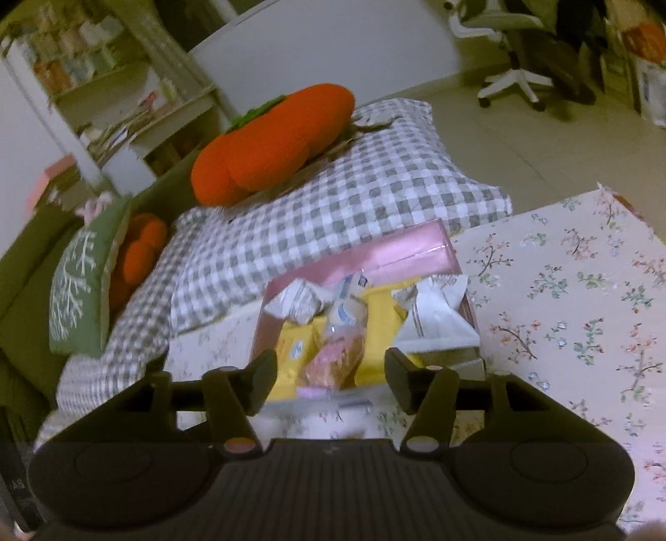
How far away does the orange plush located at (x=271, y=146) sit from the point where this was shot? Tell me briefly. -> The camera is separated from the orange plush located at (x=271, y=146) by 18 inches.
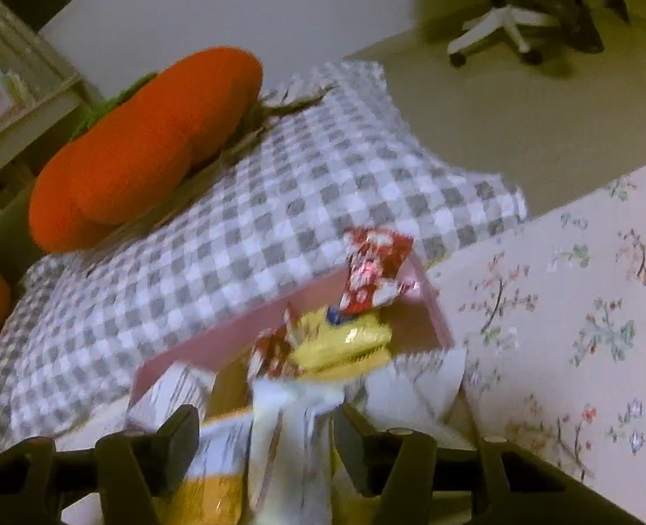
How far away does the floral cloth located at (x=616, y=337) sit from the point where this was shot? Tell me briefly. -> The camera is separated from the floral cloth located at (x=616, y=337) by 9 inches.
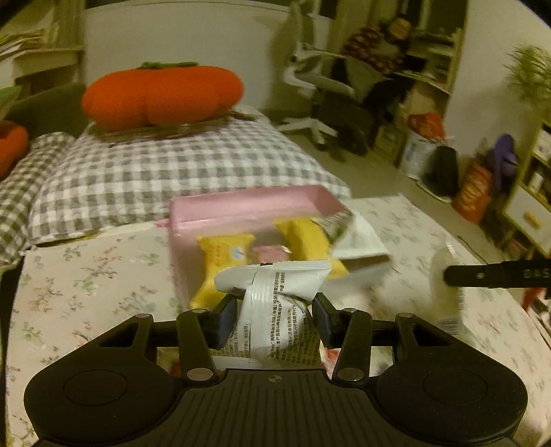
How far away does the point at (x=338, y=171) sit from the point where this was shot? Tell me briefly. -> The camera is separated from the point at (x=338, y=171) by 58 inches.
